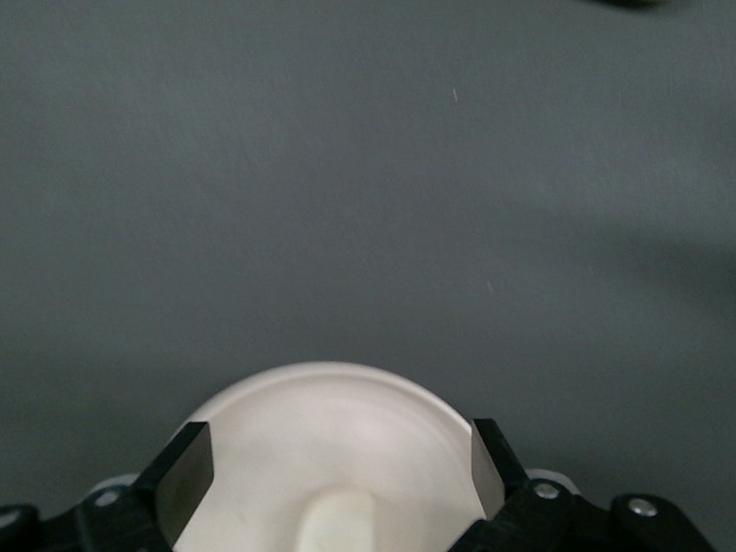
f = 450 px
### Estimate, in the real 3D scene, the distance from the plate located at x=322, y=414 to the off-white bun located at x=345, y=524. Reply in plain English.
6.3 cm or so.

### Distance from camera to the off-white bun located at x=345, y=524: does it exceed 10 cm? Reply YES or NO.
YES

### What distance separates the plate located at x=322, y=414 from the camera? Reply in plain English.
I'd estimate 24.7 cm.

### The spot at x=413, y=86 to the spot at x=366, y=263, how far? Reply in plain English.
The distance is about 10.6 cm.

